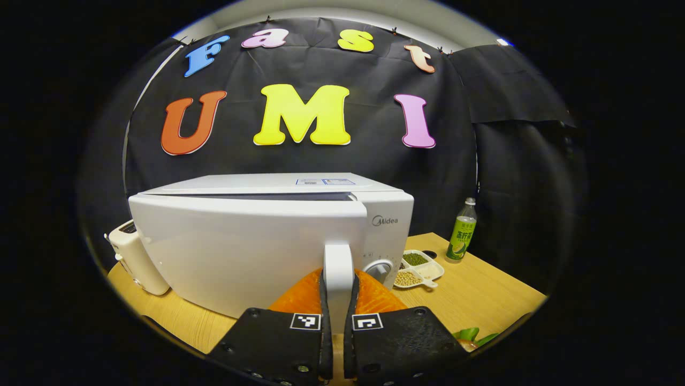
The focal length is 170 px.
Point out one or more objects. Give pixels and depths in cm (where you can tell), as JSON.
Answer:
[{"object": "microwave oven", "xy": [267, 236], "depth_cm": 12.8}, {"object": "white toaster", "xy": [136, 258]}, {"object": "round control knob", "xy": [379, 269], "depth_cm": 19.2}]

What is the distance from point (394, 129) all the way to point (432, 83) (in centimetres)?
40.2

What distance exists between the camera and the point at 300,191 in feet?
0.58

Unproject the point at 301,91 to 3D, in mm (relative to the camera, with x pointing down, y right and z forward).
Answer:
(-441, -149, 517)

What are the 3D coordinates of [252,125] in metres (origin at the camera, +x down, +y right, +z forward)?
(-0.274, -0.306, 0.484)

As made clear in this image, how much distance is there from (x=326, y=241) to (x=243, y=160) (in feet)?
1.67

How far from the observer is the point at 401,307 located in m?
0.07

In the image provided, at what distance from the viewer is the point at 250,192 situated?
0.538 feet

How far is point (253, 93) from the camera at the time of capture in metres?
0.46

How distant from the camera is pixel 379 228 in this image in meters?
0.18

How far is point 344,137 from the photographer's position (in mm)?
593

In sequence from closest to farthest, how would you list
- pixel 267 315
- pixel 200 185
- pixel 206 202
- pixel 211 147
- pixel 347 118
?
1. pixel 267 315
2. pixel 206 202
3. pixel 200 185
4. pixel 211 147
5. pixel 347 118

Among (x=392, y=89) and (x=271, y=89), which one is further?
(x=392, y=89)

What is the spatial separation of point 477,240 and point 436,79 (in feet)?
3.20

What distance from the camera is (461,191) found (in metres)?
0.68

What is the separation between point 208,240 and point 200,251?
0.084 ft

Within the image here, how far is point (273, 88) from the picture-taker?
48.0cm
